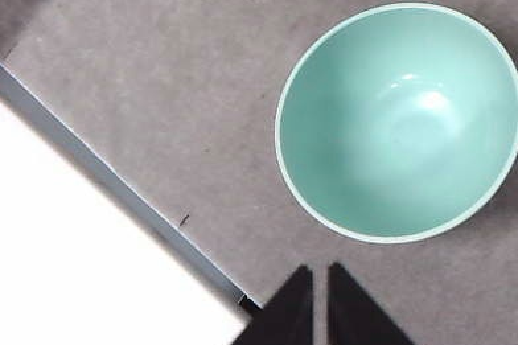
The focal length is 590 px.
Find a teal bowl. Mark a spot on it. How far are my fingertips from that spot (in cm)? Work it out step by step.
Where the fingertips would meet: pixel (321, 284), depth: about 12.3 cm
Teal bowl: pixel (399, 123), depth: about 33.6 cm
Forward = object depth - fingertip depth = 33.6 - 12.3 = 21.3 cm
Right of the fingertips: about 4.6 cm
Down from the fingertips: about -4.0 cm
Total distance = sqrt(forward^2 + right^2 + down^2) = sqrt(21.3^2 + 4.6^2 + (-4.0)^2) = 22.2 cm
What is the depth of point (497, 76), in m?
0.29
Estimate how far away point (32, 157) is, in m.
0.42
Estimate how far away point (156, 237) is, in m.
0.37
